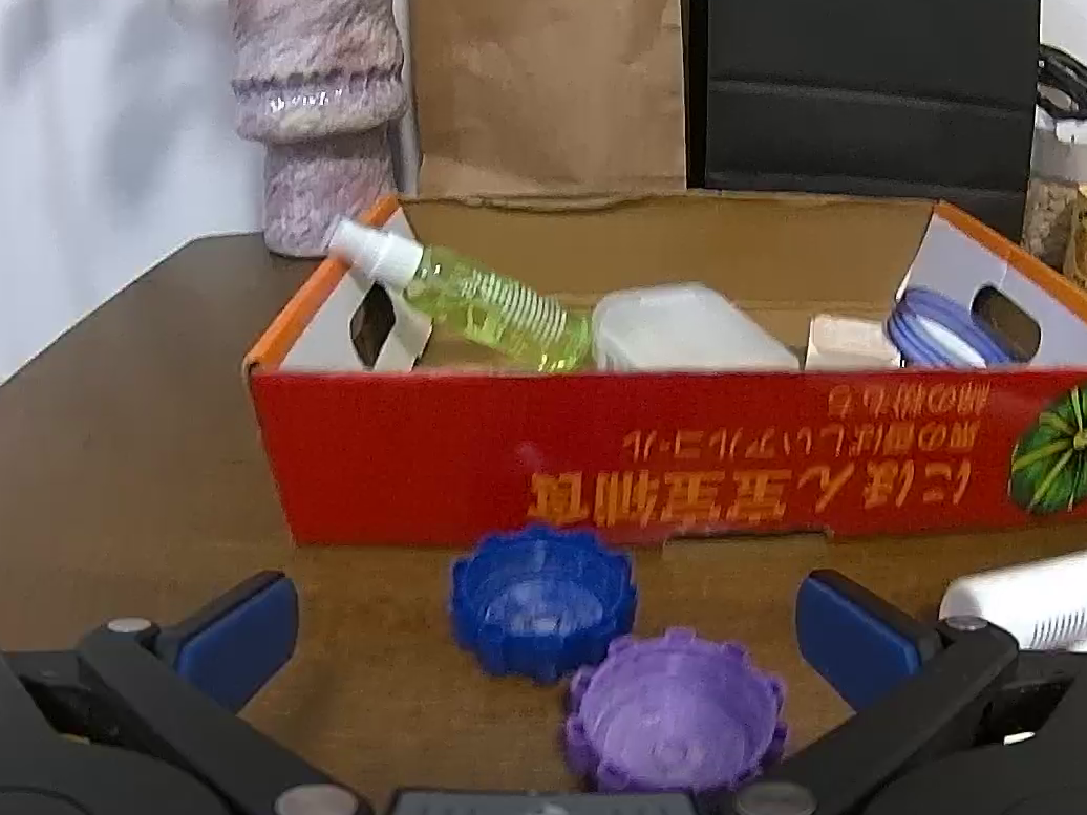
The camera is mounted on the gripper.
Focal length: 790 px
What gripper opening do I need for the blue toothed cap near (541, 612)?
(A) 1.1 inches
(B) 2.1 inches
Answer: B
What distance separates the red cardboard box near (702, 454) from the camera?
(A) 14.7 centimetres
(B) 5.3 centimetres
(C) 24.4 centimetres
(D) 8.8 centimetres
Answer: C
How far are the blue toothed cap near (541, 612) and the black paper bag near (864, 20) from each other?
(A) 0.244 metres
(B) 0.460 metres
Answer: B
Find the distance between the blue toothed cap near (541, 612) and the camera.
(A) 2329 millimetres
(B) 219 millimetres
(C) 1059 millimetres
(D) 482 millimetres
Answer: B
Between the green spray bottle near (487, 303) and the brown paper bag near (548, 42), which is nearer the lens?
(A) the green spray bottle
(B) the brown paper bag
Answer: A
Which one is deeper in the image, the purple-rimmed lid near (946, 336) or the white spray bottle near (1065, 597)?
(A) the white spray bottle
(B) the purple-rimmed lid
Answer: B
